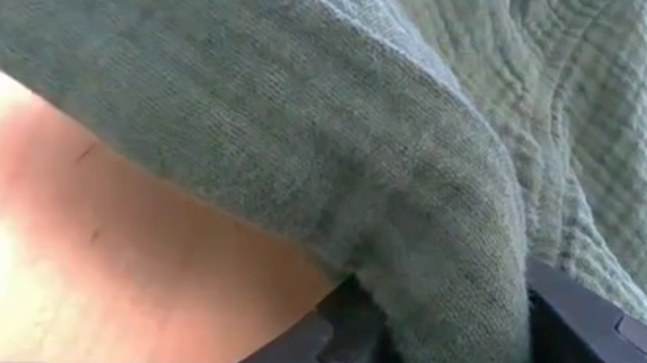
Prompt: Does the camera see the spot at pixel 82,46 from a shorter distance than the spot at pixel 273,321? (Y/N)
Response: Y

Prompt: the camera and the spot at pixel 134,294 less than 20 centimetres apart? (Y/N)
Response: Y

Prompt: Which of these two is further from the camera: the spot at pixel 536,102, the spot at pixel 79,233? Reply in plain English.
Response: I'd go with the spot at pixel 536,102.

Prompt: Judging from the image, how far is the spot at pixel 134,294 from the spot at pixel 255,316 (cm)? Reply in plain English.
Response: Best guess: 2.3 centimetres.

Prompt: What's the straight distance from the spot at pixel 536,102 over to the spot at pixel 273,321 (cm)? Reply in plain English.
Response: 9.1 centimetres

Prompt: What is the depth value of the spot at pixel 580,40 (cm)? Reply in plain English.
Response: Close to 15.0 centimetres.

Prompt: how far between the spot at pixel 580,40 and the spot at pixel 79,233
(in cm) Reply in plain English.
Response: They're about 14.4 centimetres apart.

